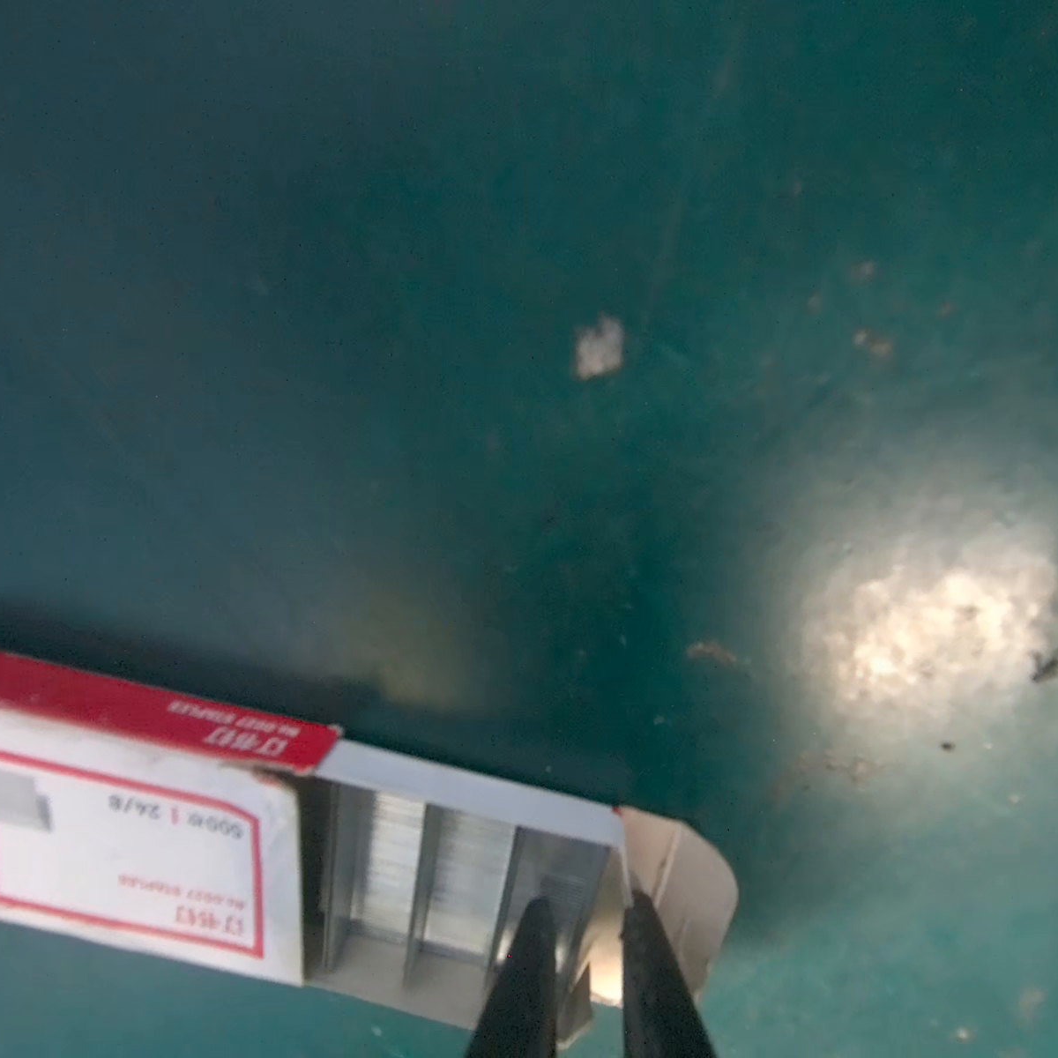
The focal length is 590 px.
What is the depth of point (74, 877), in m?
0.089
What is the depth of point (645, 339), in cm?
6.9
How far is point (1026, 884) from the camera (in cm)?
8.7
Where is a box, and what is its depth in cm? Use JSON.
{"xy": [53, 799], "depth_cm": 8.4}
